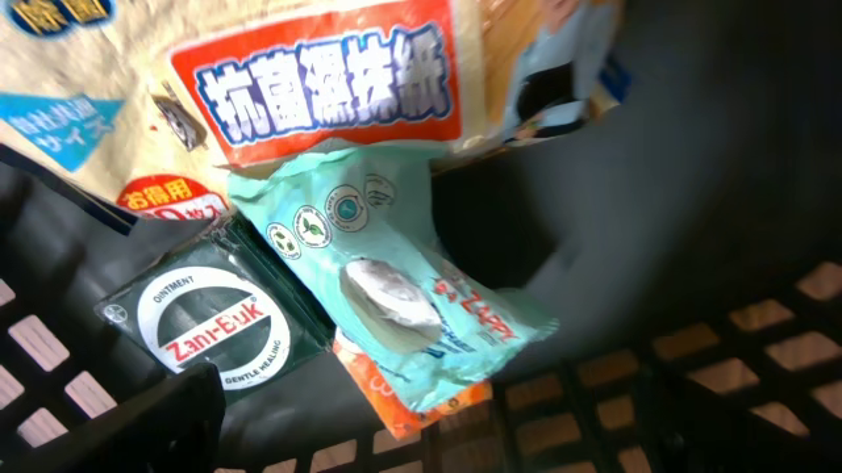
1. The dark green packet, left or right of the fingertips, and how much? Report lengths in m.
That's 0.075 metres to the left.
2. would 0.031 metres of forward travel leave the gripper short of the dark green packet
(yes/no)
yes
